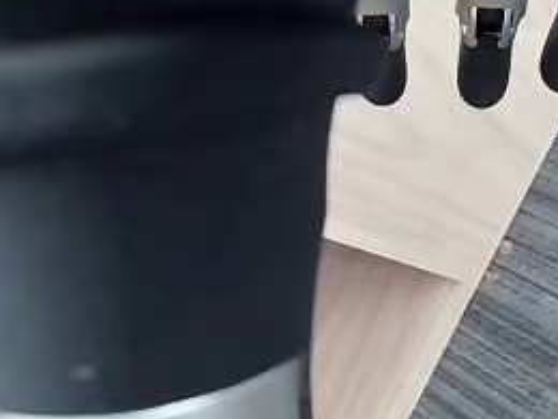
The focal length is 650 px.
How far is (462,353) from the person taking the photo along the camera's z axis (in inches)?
26.22

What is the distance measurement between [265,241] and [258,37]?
0.063ft

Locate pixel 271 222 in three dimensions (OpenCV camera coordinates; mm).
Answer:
(-1, 1, 64)

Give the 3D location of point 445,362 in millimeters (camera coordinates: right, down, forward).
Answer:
(178, 166, 677)

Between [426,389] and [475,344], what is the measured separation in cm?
7.7

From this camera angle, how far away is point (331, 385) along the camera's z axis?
69.8 cm

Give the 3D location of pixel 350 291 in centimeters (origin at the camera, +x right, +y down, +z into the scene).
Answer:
(7.8, 9.0, 70.5)

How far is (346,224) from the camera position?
0.461 metres

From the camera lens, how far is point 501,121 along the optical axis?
55.3 cm

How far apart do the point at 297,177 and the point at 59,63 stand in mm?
23

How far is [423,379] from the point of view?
678 mm

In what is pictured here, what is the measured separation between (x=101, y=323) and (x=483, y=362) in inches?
25.57

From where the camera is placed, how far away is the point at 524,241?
0.648 m

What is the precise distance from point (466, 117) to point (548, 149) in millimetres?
196

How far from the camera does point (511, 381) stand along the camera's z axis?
624 mm

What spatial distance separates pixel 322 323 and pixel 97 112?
68.1 cm

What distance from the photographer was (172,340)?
0.061 m

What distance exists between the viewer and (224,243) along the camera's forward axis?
6.2cm
